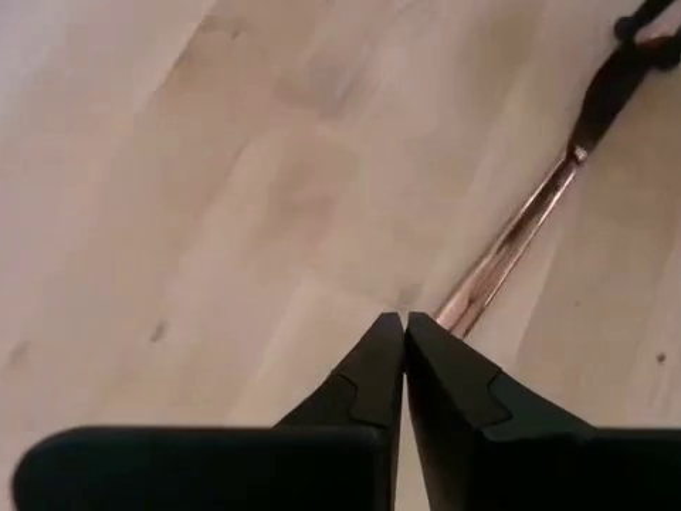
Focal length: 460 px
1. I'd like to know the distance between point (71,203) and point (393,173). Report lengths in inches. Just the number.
5.2
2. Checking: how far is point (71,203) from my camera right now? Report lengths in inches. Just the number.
7.5
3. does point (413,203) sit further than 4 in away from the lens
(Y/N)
Y
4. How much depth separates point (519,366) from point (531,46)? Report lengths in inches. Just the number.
1.3
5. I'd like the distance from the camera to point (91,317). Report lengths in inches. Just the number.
7.1
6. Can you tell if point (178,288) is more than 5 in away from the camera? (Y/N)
Y
